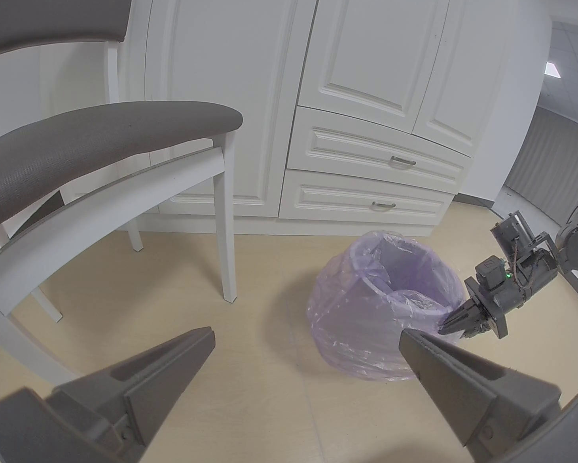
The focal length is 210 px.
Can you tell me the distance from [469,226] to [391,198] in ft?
3.33

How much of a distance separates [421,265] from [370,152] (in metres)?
0.39

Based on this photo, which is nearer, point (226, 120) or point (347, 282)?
point (226, 120)

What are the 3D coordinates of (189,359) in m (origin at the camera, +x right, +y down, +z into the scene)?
(-0.042, 0.052, 0.072)

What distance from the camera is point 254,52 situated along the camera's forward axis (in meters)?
0.40

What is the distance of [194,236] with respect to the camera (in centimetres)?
69.5

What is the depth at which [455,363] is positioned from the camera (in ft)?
0.16

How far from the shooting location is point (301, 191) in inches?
26.01

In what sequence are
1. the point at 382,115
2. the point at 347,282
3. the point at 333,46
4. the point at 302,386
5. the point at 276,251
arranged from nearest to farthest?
the point at 347,282 < the point at 302,386 < the point at 333,46 < the point at 382,115 < the point at 276,251

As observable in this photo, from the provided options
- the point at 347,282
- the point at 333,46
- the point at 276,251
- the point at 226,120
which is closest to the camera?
the point at 226,120

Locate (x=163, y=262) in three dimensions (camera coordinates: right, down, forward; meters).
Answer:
(-0.387, 0.094, 0.578)

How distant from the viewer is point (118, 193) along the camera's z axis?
0.15 m

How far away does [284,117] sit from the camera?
510 millimetres

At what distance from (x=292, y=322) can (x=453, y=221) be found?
4.456 ft

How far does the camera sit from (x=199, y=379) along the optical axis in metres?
0.35

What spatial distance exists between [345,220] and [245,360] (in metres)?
0.58

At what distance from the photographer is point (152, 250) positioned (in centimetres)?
60.6

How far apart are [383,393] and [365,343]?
0.22m

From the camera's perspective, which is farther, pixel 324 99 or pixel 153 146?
pixel 324 99

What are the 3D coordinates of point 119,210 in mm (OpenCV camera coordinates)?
(-159, -19, 162)

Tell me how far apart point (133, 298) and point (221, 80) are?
0.60 metres

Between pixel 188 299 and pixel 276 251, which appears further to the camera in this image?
pixel 276 251

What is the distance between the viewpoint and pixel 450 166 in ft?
2.18
